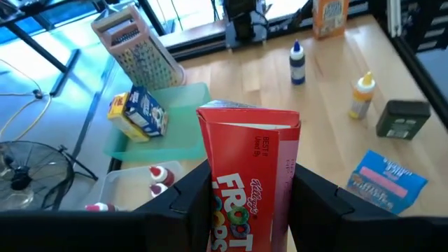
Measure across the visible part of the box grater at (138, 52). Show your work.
Real size ≈ 11.8 cm
Edges: (121, 66), (157, 38)
Size in the image = √((157 - 121)² + (66 - 38)²) = 46 px
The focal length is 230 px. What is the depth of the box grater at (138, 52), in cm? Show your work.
Depth = focal length · real size / size in the image = 230 · 11.8 / 46 = 59.0 cm
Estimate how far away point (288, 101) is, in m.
0.55
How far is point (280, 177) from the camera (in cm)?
8.4
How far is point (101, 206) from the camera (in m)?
0.43
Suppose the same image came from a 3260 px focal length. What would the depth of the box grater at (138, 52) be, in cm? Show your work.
Depth = focal length · real size / size in the image = 3260 · 11.8 / 46 = 836.3 cm
